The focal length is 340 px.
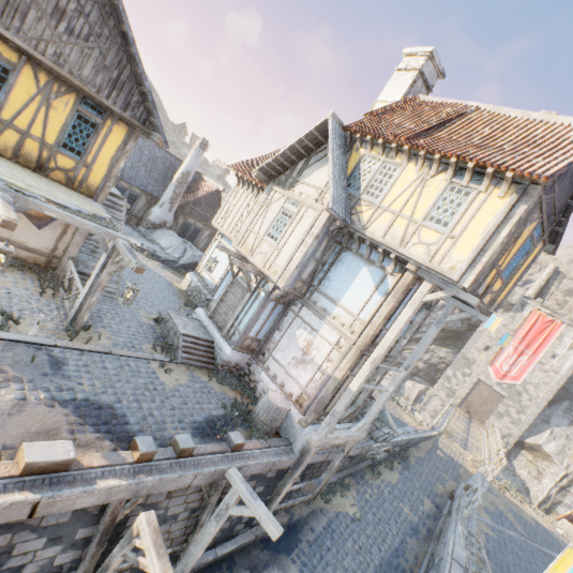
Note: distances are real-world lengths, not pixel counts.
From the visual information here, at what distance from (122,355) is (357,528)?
1086 centimetres

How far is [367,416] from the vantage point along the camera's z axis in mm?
12530

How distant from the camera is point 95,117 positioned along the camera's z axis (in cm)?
1050

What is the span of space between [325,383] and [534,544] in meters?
14.1

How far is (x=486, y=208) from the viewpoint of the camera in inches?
358

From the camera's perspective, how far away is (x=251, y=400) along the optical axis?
1221cm

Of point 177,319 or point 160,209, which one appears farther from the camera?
point 160,209

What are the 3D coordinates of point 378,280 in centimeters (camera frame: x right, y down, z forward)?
(292, -20, 1100)

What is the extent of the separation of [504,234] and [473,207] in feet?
3.57

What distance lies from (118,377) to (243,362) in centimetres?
488

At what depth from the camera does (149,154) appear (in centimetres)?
2376

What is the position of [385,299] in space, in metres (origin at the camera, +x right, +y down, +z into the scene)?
(3.04, 0.40, 10.68)

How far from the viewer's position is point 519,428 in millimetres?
35829

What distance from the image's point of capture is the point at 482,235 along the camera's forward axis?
29.5ft

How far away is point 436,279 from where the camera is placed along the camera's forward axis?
9.76 meters

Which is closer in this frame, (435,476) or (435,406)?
(435,476)

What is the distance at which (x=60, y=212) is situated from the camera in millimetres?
8409

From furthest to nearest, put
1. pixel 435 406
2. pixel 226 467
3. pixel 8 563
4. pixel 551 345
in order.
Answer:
pixel 435 406 → pixel 551 345 → pixel 226 467 → pixel 8 563

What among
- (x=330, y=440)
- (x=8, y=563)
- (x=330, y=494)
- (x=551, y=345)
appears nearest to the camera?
(x=8, y=563)

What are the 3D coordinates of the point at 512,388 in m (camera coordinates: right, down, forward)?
(24.01, 10.84, 36.84)

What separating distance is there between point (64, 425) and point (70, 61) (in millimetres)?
9431

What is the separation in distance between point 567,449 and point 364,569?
111 feet

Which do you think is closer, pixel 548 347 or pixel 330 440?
pixel 330 440
